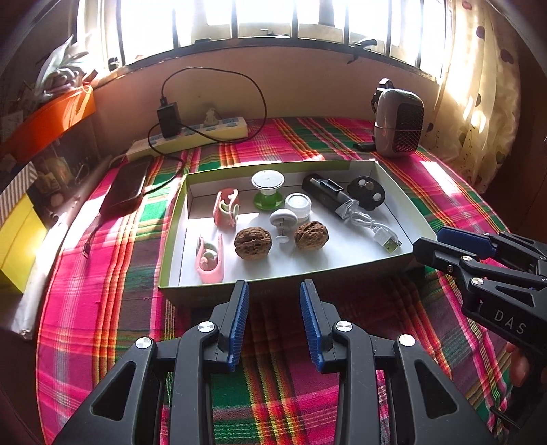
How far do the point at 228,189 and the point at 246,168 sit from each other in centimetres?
3.1

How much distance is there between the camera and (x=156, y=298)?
0.520ft

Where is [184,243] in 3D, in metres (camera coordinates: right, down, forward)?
(-0.088, 0.011, 0.196)

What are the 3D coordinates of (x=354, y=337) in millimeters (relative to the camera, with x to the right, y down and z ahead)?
(31, 40, 70)

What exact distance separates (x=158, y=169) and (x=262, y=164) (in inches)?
8.19

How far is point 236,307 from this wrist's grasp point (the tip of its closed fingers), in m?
0.043

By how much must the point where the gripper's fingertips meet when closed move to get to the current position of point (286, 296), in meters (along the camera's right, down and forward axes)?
(0.010, 0.014, 0.025)

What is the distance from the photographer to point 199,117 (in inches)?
17.07

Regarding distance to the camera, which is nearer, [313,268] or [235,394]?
[235,394]

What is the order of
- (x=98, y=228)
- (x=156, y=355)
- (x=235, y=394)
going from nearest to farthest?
1. (x=156, y=355)
2. (x=235, y=394)
3. (x=98, y=228)

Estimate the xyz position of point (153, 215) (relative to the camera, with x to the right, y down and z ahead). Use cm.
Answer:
(-14.8, -2.1, 22.9)

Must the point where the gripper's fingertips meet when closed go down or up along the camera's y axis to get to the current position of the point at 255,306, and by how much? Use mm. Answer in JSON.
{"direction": "down", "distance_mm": 22}

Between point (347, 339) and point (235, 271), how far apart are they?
0.123 metres

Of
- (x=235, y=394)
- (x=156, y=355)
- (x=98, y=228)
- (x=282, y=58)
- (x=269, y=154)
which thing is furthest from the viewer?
(x=282, y=58)

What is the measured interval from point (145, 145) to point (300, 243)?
0.375m

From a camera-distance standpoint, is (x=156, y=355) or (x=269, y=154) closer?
(x=156, y=355)

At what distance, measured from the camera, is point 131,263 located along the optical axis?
184 mm

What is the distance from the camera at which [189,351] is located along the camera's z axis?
0.205 ft

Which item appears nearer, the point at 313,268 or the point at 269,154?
the point at 313,268

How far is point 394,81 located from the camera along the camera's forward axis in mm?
420

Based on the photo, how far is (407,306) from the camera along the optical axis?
149 millimetres

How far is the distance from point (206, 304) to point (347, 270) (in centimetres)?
10.8

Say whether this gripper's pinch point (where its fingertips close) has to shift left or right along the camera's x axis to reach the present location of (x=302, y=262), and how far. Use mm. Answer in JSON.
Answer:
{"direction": "right", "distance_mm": 26}

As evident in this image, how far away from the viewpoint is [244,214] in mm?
224

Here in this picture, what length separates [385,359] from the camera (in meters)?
0.061

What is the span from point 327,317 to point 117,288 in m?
0.194

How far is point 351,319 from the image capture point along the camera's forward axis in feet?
0.481
